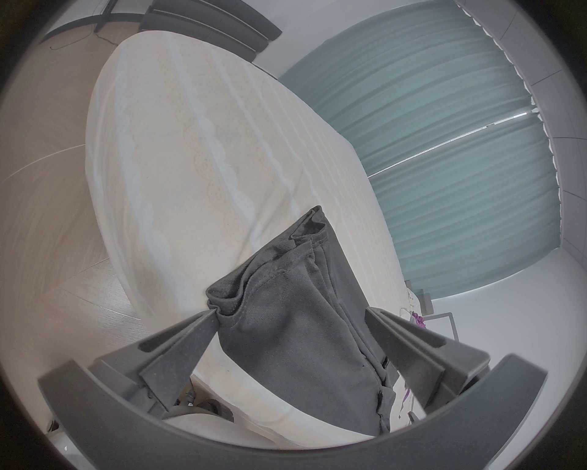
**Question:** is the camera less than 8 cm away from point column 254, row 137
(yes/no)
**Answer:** No

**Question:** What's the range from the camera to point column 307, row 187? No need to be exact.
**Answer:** 24 cm

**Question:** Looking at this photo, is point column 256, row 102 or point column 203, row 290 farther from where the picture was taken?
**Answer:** Point column 256, row 102

